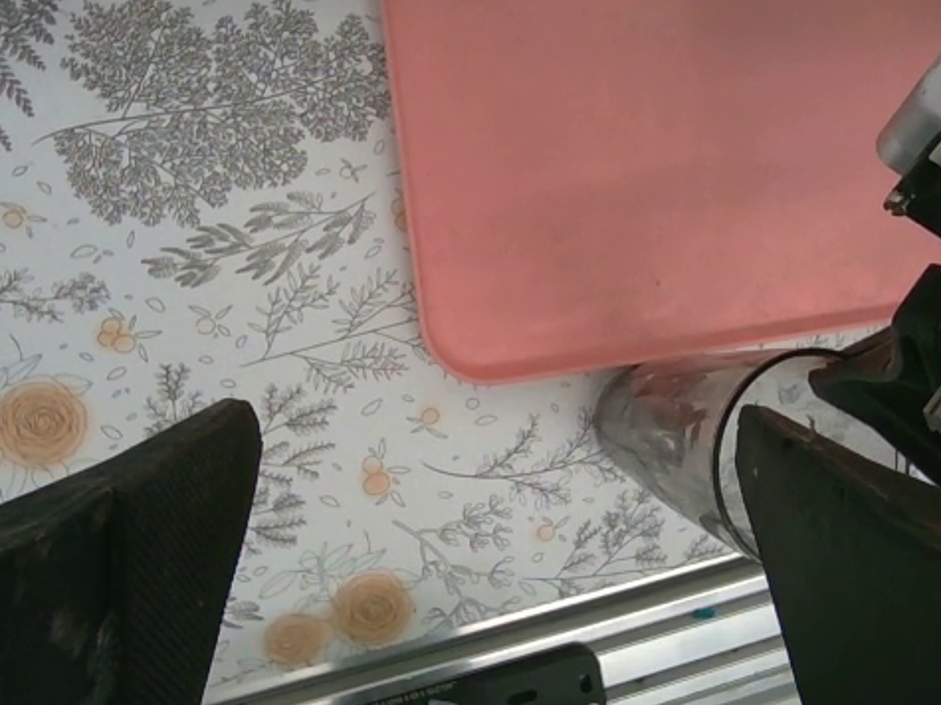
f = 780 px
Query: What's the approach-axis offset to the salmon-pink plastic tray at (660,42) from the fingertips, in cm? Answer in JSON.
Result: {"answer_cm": 28.3}
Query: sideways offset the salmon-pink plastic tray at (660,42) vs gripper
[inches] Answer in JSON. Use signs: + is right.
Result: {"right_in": 3.3}
